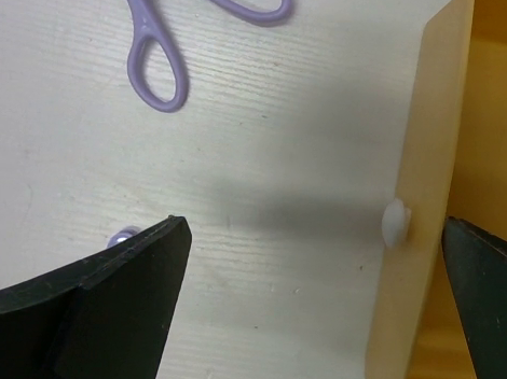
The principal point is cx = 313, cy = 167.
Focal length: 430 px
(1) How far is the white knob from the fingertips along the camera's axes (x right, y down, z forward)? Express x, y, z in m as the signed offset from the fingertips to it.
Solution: (0.034, 0.002, 0.030)
